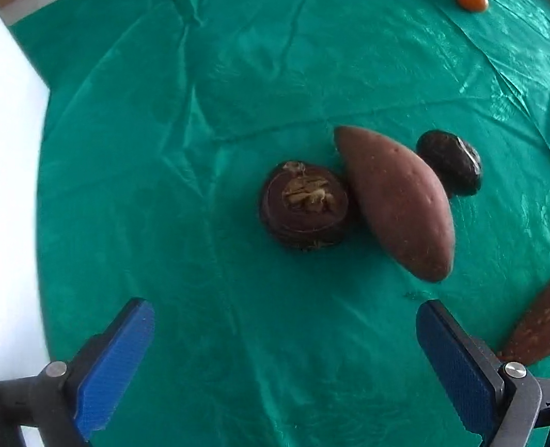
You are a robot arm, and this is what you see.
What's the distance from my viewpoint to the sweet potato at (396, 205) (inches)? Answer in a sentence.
The camera is separated from the sweet potato at (396, 205) by 5 inches.
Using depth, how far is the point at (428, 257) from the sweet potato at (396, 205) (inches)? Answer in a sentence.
The segment joining the point at (428, 257) and the sweet potato at (396, 205) has a length of 1 inch.
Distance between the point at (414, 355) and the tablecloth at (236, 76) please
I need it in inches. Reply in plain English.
Straight-line distance, the point at (414, 355) to the tablecloth at (236, 76): 7 inches.
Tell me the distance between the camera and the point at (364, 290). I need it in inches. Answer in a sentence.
Relative to the camera, the point at (364, 290) sits at a depth of 6 inches.
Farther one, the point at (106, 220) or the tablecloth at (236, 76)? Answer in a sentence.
Of the point at (106, 220) and the tablecloth at (236, 76), the one with the larger depth is the tablecloth at (236, 76).
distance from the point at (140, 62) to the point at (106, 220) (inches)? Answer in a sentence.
The vector from the point at (140, 62) to the point at (106, 220) has a length of 5 inches.
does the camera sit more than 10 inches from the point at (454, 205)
No.
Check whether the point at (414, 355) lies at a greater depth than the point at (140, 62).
No.
